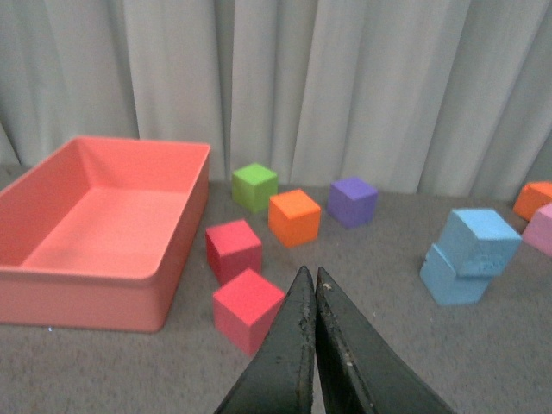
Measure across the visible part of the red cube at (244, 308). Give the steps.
Physical size ≈ 8.0 cm
Endpoints: (225, 336), (265, 278)
Size in pixels = √((265 − 225)² + (336 − 278)²) = 70 px
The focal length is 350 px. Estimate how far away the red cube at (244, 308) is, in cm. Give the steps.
Distance from the camera = focal length × physical size ÷ size in pixels = 350 × 8.0 ÷ 70 = 40.0 cm
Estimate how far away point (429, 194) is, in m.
0.72
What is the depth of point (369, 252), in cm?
55.1
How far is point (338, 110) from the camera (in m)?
0.62
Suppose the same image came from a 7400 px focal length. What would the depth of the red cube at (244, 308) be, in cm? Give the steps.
Distance from the camera = focal length × physical size ÷ size in pixels = 7400 × 8.0 ÷ 70 = 845.7 cm
